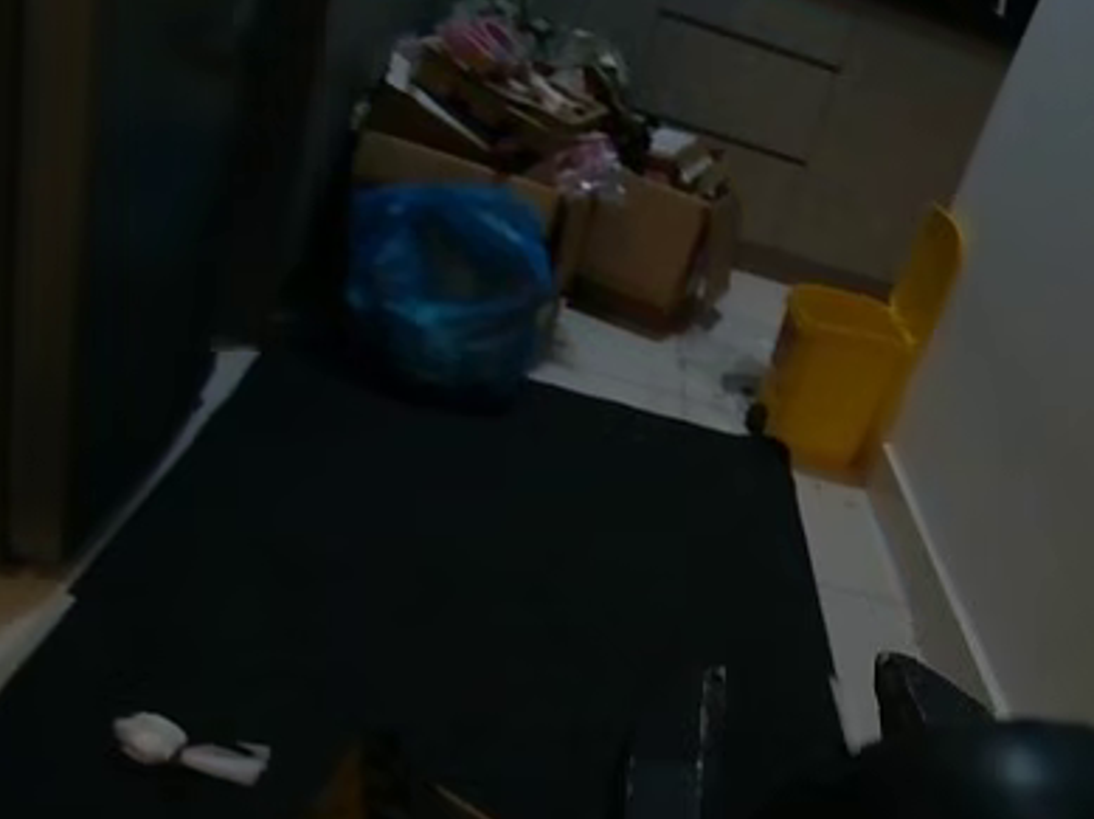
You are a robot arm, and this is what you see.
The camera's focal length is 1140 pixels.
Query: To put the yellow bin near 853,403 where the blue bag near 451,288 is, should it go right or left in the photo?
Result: Left.
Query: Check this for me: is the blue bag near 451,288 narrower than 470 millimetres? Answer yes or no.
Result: Yes.
